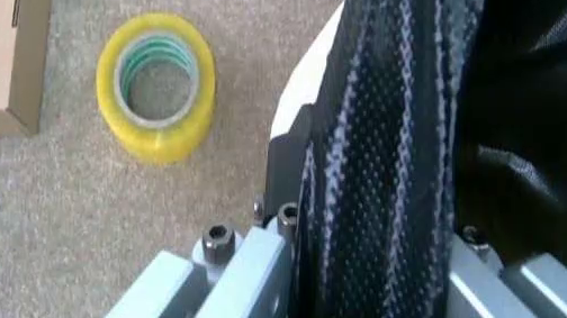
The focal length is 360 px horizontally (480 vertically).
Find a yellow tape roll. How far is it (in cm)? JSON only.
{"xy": [151, 37], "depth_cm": 40.1}
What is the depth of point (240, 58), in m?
0.459
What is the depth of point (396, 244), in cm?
7.7
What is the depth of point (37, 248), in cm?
35.1
